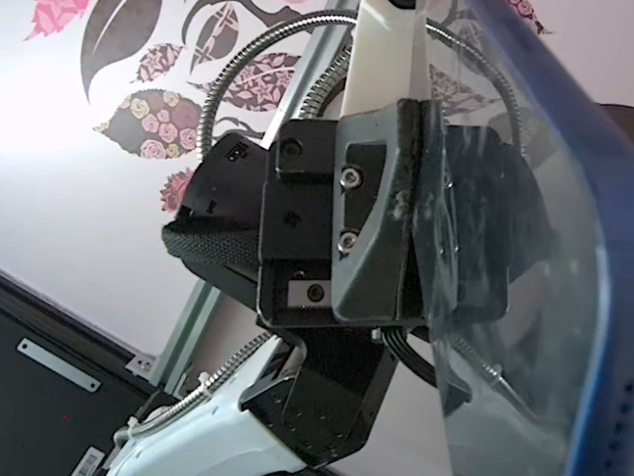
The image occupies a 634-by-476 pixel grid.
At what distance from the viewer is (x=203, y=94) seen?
2.439 feet

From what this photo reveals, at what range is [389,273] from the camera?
20.3 cm

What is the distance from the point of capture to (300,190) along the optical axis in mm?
248

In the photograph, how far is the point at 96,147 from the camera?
0.79 m

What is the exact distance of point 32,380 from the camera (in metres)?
0.90

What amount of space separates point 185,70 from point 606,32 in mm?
446

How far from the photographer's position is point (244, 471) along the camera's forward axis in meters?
0.43

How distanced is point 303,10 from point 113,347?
435 mm

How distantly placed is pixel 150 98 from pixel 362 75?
0.54 metres

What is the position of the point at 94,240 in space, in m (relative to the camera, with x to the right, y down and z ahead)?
(-0.239, -0.005, 0.831)

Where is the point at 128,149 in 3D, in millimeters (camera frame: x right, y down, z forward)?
(-196, -97, 784)

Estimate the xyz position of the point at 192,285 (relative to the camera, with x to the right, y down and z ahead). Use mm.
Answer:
(-131, 44, 814)

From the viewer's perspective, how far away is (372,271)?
0.20 meters

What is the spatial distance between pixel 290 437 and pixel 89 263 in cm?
52.3

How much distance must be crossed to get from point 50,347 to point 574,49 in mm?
671

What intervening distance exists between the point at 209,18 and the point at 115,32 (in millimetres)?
103

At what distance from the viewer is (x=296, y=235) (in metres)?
0.25

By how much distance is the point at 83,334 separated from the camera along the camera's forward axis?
2.838 feet
